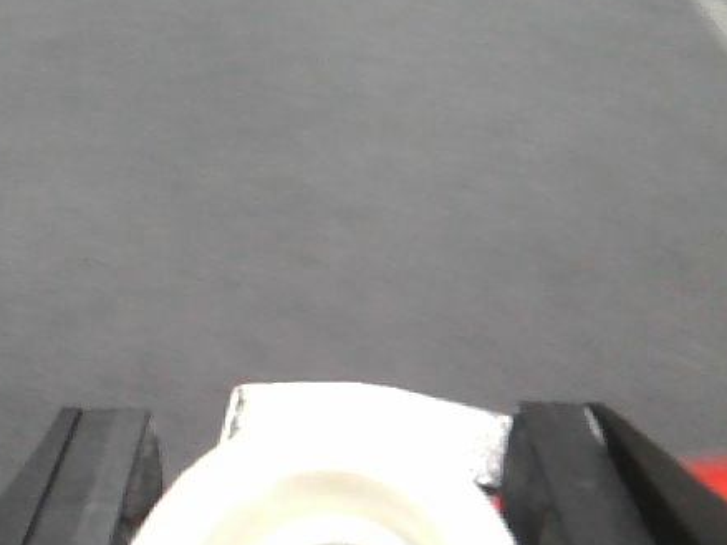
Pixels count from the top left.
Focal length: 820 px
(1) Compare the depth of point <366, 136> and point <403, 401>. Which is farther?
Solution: point <366, 136>
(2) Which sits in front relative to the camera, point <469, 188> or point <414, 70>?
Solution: point <469, 188>
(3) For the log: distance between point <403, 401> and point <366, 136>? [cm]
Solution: ~50.4 cm
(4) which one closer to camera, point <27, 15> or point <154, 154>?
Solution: point <154, 154>
